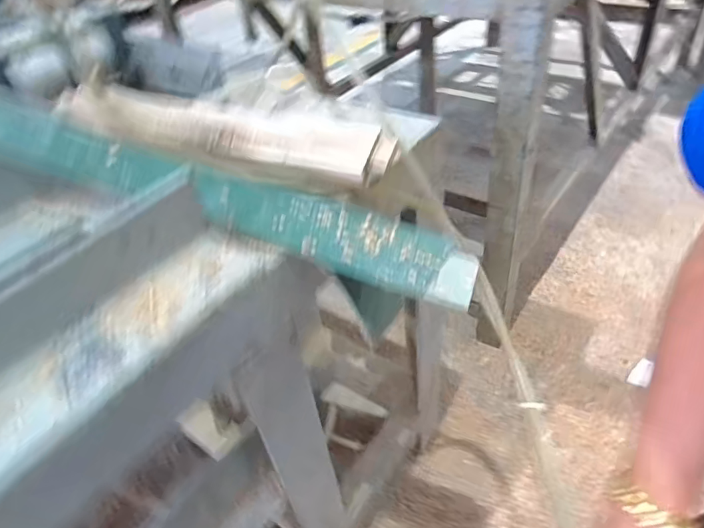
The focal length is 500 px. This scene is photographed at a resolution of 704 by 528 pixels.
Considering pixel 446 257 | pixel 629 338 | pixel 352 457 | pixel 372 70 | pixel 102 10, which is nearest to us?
pixel 446 257

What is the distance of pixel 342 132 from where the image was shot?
0.49 meters

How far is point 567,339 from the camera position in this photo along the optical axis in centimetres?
120.2

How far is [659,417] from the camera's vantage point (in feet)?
1.11

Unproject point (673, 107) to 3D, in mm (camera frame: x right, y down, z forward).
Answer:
(1407, -687, 2170)

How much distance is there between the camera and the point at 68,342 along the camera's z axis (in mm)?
369

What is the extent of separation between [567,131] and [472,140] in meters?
0.35

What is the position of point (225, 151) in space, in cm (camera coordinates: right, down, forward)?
(-13.1, -11.5, 51.0)

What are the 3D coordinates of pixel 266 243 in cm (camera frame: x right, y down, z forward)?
(-7.7, -1.9, 44.5)

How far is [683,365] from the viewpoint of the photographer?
1.079 feet

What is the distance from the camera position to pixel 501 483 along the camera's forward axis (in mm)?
964

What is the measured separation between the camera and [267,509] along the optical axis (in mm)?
600

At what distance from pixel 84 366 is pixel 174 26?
4.524 ft

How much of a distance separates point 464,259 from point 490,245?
591mm

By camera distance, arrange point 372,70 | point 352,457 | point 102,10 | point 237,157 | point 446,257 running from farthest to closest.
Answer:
point 372,70, point 352,457, point 102,10, point 237,157, point 446,257

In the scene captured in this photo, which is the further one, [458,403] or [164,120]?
[458,403]

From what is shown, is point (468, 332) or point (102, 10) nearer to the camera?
point (102, 10)

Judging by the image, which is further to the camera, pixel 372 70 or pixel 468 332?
pixel 372 70

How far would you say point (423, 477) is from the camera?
3.223 ft

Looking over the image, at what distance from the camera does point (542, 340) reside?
3.953 feet

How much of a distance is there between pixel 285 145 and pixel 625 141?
1756 millimetres

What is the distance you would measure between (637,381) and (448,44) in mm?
2025

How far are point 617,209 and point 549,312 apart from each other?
524 mm
